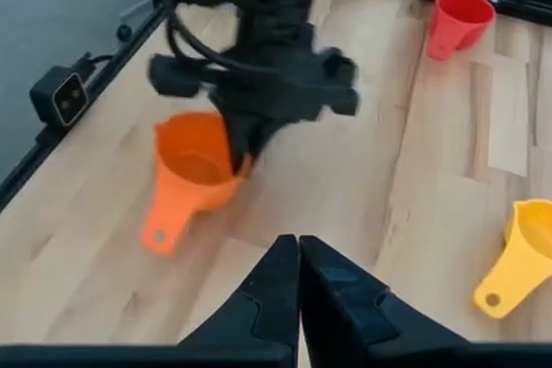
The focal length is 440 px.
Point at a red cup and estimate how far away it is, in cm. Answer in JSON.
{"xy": [469, 19], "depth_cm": 60.0}
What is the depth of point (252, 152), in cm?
39.2
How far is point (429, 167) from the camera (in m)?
0.468
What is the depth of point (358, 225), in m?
0.421
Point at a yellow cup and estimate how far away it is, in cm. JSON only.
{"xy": [544, 233], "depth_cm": 41.5}
